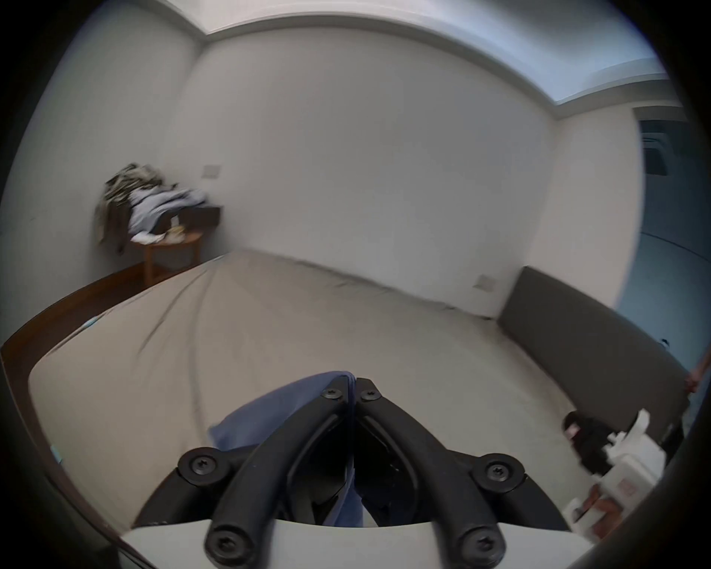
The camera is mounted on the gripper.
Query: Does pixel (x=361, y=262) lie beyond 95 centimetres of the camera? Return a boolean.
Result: true
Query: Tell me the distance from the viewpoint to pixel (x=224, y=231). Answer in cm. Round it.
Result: Looks like 135 centimetres.
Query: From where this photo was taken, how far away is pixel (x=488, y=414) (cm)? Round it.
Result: Roughly 53 centimetres from the viewpoint.
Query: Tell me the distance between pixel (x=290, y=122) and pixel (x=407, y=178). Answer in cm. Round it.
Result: My estimate is 86 centimetres.
